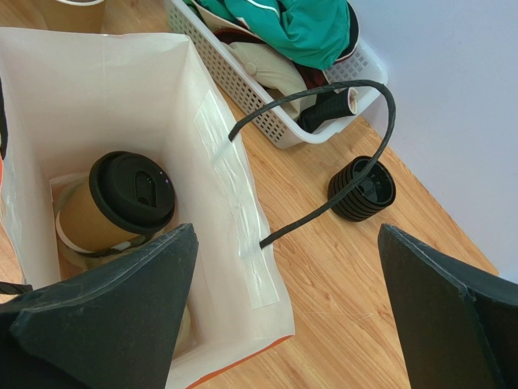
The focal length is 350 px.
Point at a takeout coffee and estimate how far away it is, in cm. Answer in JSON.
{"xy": [117, 208], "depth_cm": 31.5}
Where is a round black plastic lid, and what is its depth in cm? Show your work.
Location: (132, 189)
Edge pixels: (99, 158), (165, 224)
Size in pixels = sqrt((165 - 99)^2 + (224 - 158)^2) = 93 px
True size: about 8.7 cm
Distance from the camera = focal length * true size / size in pixels = 350 * 8.7 / 93 = 32.7 cm
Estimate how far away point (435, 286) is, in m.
0.093
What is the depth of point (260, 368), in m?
0.435
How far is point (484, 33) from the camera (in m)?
0.497
